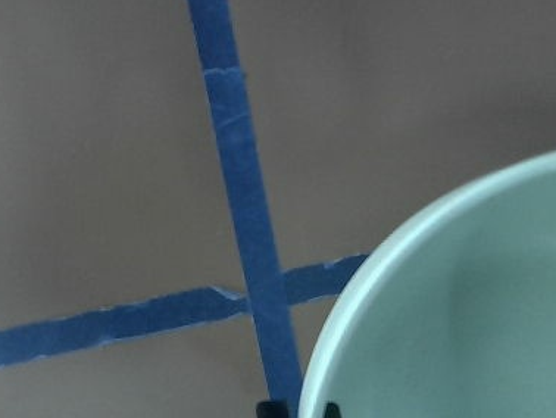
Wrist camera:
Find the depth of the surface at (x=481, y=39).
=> I'd estimate 0.182 m.
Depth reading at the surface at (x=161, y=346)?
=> I'd estimate 0.180 m.
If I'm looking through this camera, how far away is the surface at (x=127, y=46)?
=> I'd say 0.170 m.
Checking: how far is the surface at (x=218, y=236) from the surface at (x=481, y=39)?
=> It's about 0.087 m.
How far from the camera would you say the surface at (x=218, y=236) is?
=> I'd say 0.179 m.
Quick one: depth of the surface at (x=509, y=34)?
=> The depth is 0.183 m.
